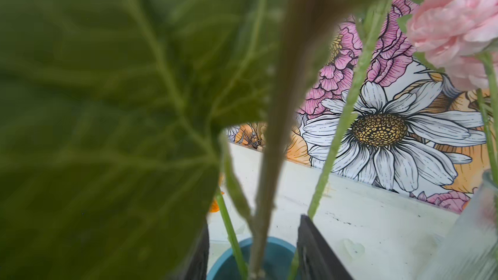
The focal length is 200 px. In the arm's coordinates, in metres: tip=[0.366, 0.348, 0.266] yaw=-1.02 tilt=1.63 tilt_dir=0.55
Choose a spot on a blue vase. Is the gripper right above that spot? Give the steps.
Blue vase: at (279, 249)
Going straight down, the gripper lands at: (251, 227)
Error right in the picture ≈ 0.018 m
Error up in the picture ≈ 0.021 m, ignoring height (the point only appears below the landing spot because of the viewpoint)
Picture right, in the arm's axes = (cos(yaw), sin(yaw)) = (cos(-1.02), sin(-1.02)) = (0.523, -0.852)
Picture up, in the arm's axes = (-sin(yaw), cos(yaw)) = (0.852, 0.523)
Move = error right * picture right + error up * picture up = 0.018 * (0.523, -0.852) + 0.021 * (0.852, 0.523) = (0.027, -0.004) m
Target = tip + move = (0.366, 0.348) + (0.027, -0.004) = (0.393, 0.344) m
Distance to move = sqrt(0.027^2 + (-0.004)^2) = 0.027 m
Lined up (within 0.02 m)? 0.027 >= 0.02, so no
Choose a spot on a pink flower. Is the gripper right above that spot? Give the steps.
Pink flower: at (480, 2)
Going straight down, the gripper lands at: (251, 227)
Error right in the picture ≈ 0.154 m
Error up in the picture ≈ 0.079 m
Picture right, in the arm's axes = (cos(yaw), sin(yaw)) = (cos(-1.02), sin(-1.02)) = (0.523, -0.852)
Picture up, in the arm's axes = (-sin(yaw), cos(yaw)) = (0.852, 0.523)
Move = error right * picture right + error up * picture up = 0.154 * (0.523, -0.852) + 0.079 * (0.852, 0.523) = (0.148, -0.090) m
Target = tip + move = (0.366, 0.348) + (0.148, -0.090) = (0.514, 0.258) m
Distance to move = sqrt(0.148^2 + (-0.090)^2) = 0.173 m
Lined up (within 0.02 m)? 0.173 >= 0.02, so no
